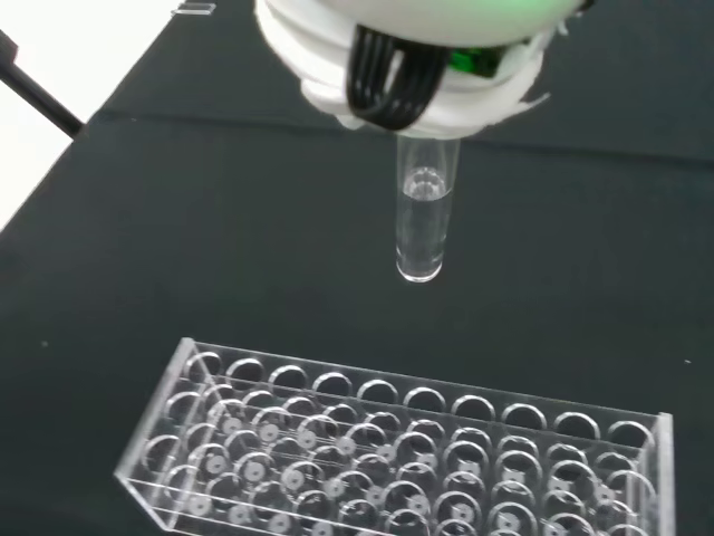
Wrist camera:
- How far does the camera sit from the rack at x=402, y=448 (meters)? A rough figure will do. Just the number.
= 0.39
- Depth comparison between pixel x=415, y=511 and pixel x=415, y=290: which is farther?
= pixel x=415, y=290
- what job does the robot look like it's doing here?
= placing a test tube in a rack
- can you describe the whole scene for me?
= a mostly white gripper with a black ribbed piece is holding a clear tube with some colorless liquid in it. below it, a clear plastic rack with rows of round holes sits on a dark surface. there's a bright white area in the top left corner.
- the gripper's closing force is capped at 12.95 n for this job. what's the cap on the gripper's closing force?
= the closing force is capped at 12.95 n.
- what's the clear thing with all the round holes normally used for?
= it's normally used to hold test tubes upright.
